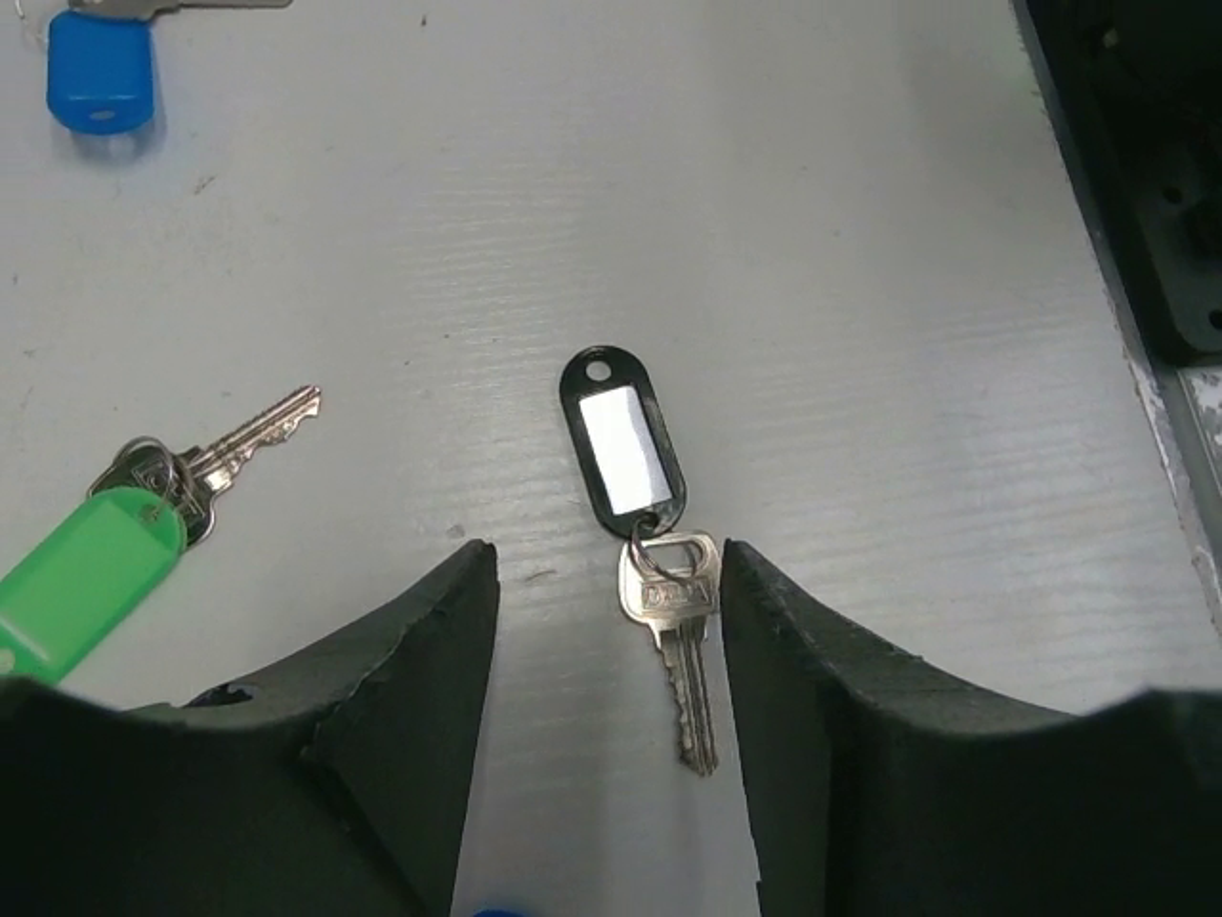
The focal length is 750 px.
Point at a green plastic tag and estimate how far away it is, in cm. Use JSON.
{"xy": [83, 581], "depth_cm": 15.3}
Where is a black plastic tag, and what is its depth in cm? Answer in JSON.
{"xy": [617, 428], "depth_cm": 17.9}
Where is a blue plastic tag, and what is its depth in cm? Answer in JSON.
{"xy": [100, 58], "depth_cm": 18.0}
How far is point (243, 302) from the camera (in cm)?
17.8
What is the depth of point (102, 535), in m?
0.155
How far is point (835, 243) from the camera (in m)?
0.203
